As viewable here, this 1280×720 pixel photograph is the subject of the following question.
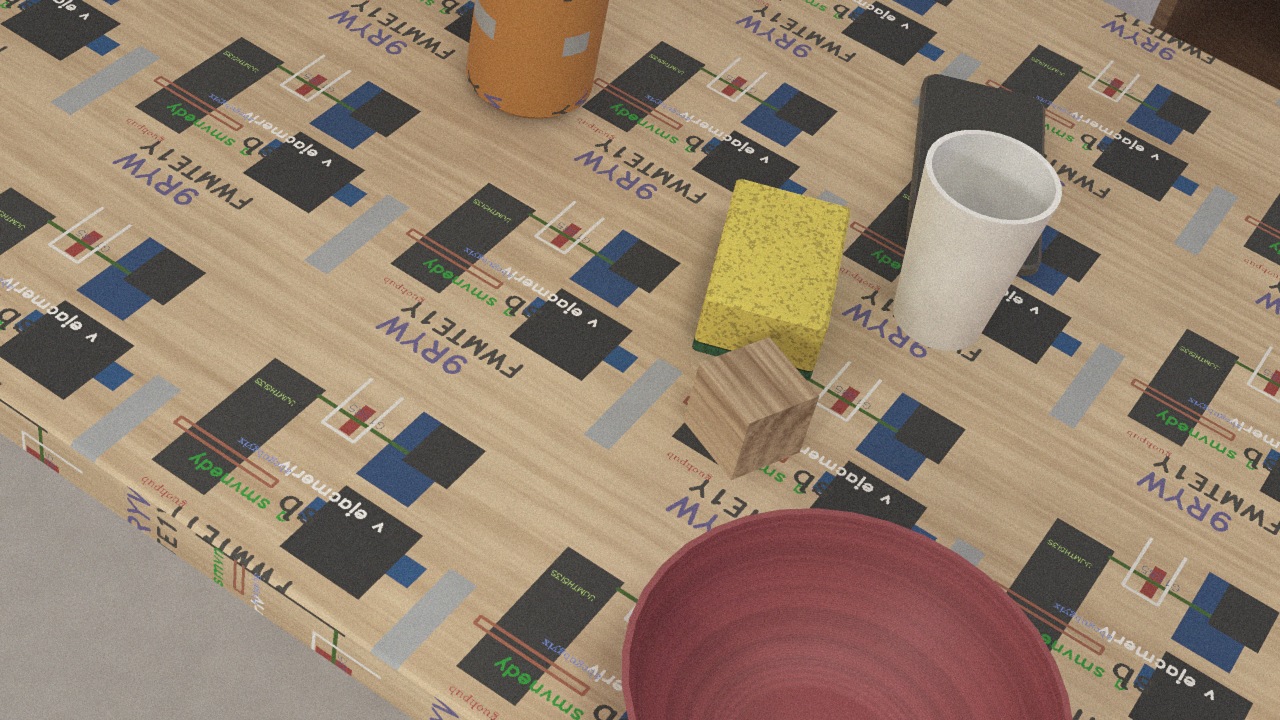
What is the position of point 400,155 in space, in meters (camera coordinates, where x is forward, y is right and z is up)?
(1.053, -0.128, 0.110)

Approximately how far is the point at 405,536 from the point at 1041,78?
536 mm

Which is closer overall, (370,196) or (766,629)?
(766,629)

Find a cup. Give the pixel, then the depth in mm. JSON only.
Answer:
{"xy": [966, 243], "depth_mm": 957}

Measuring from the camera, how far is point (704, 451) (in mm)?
945

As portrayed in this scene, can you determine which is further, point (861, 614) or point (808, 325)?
point (808, 325)

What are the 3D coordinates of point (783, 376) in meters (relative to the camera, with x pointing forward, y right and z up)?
(0.930, 0.068, -0.008)

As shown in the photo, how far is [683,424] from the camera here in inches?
37.59

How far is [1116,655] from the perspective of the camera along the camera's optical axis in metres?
0.903

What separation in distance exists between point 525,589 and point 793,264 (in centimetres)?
22.9

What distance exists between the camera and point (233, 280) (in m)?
0.969

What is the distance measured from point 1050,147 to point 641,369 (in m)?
0.326

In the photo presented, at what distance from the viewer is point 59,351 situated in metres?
0.920

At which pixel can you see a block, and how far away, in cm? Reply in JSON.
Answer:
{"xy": [750, 408], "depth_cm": 91.2}

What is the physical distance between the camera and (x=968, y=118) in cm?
114.6

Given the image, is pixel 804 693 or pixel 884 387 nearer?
pixel 804 693

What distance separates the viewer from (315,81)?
3.551 ft

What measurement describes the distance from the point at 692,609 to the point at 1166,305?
1.251 feet

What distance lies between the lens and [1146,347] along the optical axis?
1049 mm
